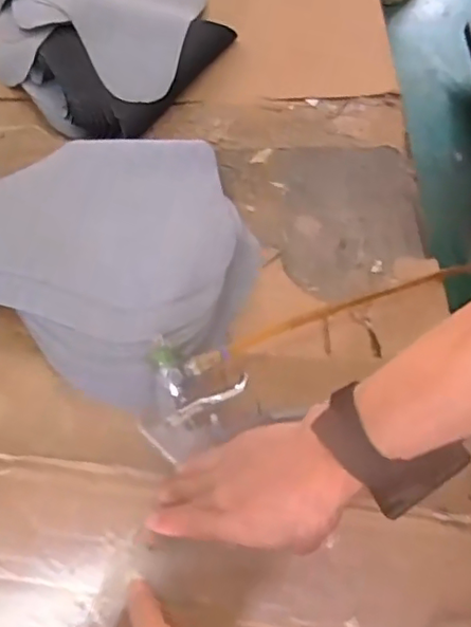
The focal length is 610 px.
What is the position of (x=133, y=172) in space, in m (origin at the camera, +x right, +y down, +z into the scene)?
(-0.115, -0.160, 0.671)

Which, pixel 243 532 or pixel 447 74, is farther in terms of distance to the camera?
pixel 447 74

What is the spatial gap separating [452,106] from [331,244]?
1.317m

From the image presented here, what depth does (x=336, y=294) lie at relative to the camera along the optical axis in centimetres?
65.8

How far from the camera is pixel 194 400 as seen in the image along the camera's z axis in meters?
0.555

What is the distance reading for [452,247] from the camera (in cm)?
149.2

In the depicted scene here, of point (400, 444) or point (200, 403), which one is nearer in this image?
point (400, 444)

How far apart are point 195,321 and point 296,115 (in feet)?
1.139

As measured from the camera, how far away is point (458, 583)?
54.9cm

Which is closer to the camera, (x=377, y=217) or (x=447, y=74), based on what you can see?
(x=377, y=217)

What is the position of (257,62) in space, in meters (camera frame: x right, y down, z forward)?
(0.032, -0.354, 0.831)

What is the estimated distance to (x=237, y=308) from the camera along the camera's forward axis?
1.981 ft

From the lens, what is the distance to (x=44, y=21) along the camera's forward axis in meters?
0.730

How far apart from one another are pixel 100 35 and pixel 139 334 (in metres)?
0.422

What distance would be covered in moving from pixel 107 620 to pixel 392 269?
1.432ft

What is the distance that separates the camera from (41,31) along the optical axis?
28.57 inches

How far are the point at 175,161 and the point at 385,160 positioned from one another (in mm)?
264

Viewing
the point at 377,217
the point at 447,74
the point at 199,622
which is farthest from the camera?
the point at 447,74

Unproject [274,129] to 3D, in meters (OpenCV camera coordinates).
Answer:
(0.050, -0.236, 0.765)

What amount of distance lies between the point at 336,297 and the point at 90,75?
404mm

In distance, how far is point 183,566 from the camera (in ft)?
1.764

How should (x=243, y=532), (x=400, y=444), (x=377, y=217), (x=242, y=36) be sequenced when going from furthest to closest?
(x=242, y=36)
(x=377, y=217)
(x=243, y=532)
(x=400, y=444)

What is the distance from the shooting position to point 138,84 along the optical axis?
73.3 centimetres
